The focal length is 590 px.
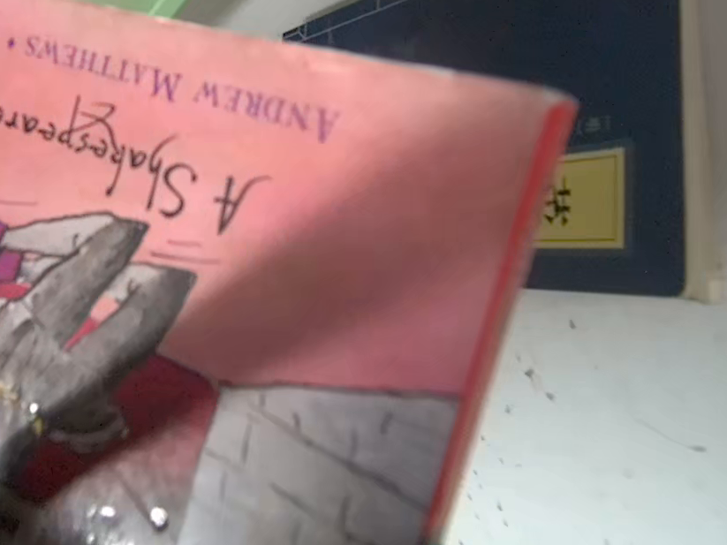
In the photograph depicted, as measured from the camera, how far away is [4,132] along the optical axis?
76 millimetres

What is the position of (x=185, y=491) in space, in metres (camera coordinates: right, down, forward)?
(-0.024, 0.027, 0.081)

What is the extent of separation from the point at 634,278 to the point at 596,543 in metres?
0.095

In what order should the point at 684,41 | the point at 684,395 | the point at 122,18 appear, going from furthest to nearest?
the point at 684,395 → the point at 684,41 → the point at 122,18

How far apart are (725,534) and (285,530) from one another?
0.628ft

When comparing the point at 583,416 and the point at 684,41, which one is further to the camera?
the point at 583,416

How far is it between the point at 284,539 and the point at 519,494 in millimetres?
212

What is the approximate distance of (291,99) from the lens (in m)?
0.077

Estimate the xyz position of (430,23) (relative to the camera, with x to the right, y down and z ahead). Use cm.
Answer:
(2.8, -10.3, 27.2)

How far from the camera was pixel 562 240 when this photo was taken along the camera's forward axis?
0.762 feet

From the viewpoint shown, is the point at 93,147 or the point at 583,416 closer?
the point at 93,147

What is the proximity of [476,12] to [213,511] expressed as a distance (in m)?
0.229

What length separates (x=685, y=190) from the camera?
0.688ft

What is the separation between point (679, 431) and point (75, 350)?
210mm

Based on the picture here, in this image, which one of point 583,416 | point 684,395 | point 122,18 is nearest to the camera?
point 122,18

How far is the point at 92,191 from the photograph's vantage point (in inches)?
3.04

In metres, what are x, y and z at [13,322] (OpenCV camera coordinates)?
(-0.050, 0.008, 0.078)

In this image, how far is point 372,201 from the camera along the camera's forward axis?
0.257 feet

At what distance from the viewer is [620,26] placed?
0.735 ft

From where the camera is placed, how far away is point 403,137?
3.05 inches

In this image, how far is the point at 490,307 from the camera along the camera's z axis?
3.13 inches

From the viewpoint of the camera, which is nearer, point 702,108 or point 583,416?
point 702,108
